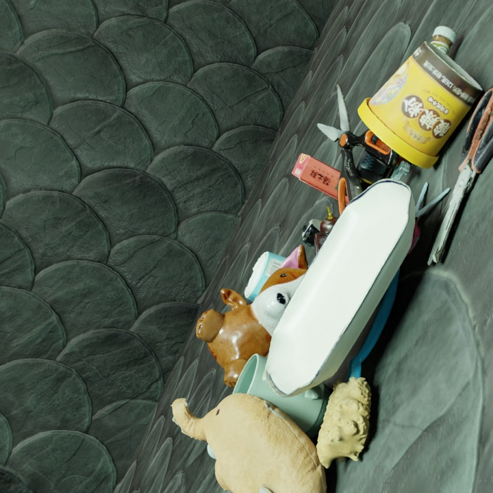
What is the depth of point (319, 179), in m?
1.054
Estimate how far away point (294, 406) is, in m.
0.730
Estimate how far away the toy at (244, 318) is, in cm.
87.8
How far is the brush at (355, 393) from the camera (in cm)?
68.8
